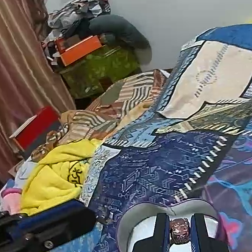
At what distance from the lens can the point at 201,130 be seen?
324mm

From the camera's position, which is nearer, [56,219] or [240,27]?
[56,219]

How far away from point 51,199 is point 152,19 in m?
1.463

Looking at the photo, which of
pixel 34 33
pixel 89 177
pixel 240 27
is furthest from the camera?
pixel 34 33

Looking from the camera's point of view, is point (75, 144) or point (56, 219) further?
point (75, 144)

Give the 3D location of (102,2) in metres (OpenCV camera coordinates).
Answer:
(-0.225, -0.962, 1.644)

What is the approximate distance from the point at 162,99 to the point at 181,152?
29.4 centimetres

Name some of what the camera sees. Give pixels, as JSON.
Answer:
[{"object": "dark ring", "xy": [179, 230]}]

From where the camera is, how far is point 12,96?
172.2 cm

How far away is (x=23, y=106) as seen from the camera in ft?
5.824

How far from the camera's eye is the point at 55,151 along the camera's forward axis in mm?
564

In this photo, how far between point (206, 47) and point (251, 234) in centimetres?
54.9

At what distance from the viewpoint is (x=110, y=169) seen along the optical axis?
39.4 cm

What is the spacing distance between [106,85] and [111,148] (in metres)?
0.925

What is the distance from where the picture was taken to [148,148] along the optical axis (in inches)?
14.96

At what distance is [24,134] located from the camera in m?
1.177

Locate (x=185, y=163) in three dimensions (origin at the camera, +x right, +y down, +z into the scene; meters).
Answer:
(0.074, 0.047, 0.285)

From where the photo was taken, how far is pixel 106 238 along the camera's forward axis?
0.819ft
